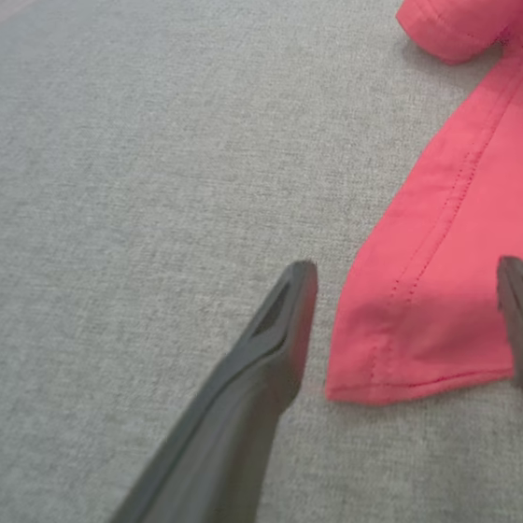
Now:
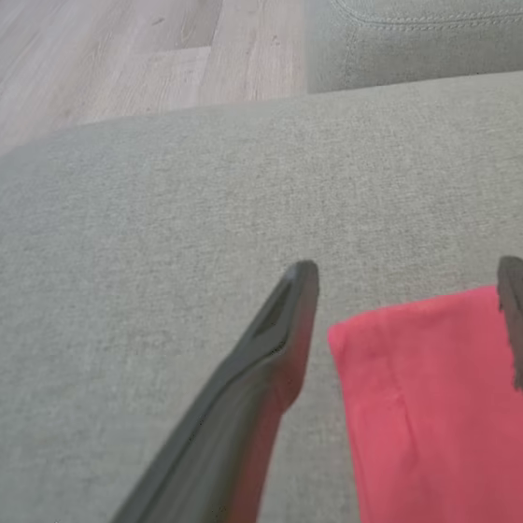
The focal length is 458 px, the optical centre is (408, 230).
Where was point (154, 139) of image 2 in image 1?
out of view
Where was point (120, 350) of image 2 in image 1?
[232, 11]
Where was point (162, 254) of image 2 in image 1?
out of view
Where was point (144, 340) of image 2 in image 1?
[248, 10]
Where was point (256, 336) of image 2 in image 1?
on the gripper
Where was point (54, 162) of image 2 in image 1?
out of view
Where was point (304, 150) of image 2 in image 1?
out of view
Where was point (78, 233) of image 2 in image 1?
out of view
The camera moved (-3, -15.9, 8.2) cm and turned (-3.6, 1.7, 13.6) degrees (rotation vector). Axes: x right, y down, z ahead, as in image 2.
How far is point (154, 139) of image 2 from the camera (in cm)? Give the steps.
Match in image 1: out of view, so can't triangulate
Depth ≈ 26.0 cm
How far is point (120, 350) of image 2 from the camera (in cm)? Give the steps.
Match in image 1: (232, 11)
Lens distortion: too large to triangulate
Depth ≈ 16.7 cm
